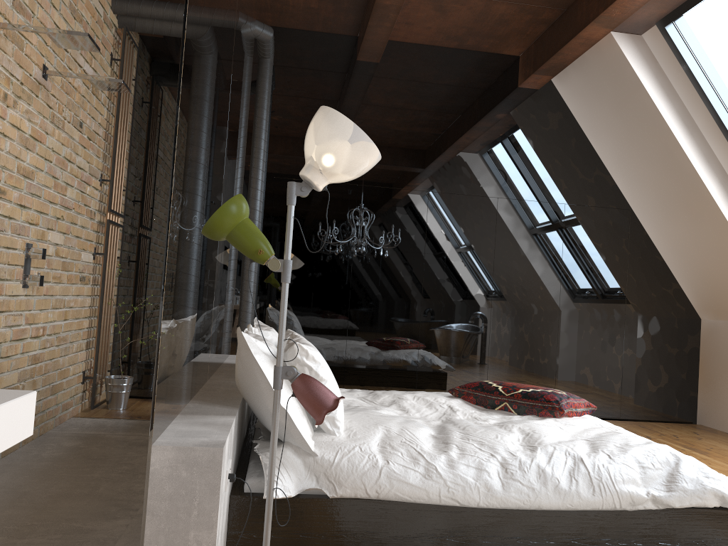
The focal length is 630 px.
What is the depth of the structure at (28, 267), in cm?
346.9
